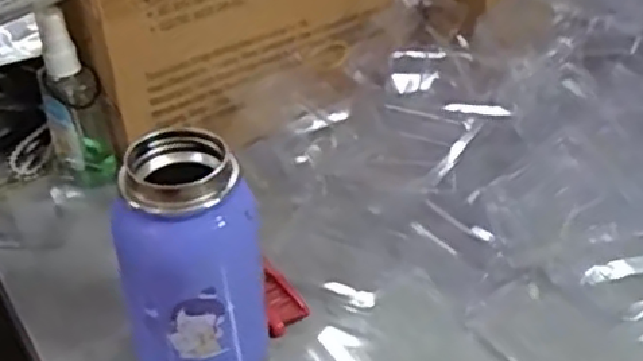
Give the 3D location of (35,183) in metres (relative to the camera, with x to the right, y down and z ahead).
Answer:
(-0.220, 0.003, 0.650)

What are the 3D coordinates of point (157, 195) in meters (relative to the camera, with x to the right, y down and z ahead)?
(-0.080, 0.008, 0.407)

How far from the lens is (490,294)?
0.527m

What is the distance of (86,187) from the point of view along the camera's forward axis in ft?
2.100

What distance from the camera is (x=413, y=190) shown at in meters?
0.576

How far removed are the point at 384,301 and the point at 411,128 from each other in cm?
13.4

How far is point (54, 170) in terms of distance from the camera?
0.650 m

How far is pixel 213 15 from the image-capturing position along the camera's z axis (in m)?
0.614

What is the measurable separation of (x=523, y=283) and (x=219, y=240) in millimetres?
215

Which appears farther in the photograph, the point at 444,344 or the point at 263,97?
the point at 263,97

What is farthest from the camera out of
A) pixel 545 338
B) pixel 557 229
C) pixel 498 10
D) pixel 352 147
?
pixel 498 10

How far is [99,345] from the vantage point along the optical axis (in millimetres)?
513

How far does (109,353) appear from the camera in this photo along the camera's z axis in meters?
0.505

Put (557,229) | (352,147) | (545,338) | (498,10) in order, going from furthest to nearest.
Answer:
1. (498,10)
2. (352,147)
3. (557,229)
4. (545,338)

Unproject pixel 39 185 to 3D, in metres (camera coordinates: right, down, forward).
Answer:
(-0.216, 0.004, 0.648)

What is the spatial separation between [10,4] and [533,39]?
1.311 feet

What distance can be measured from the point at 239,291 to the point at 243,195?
5.4 cm

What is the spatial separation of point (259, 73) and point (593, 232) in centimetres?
28.3

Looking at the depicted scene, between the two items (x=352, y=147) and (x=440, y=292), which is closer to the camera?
(x=440, y=292)

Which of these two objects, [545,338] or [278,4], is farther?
[278,4]

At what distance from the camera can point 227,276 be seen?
42.7cm

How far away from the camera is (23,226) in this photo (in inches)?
24.16

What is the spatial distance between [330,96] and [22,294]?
273 mm
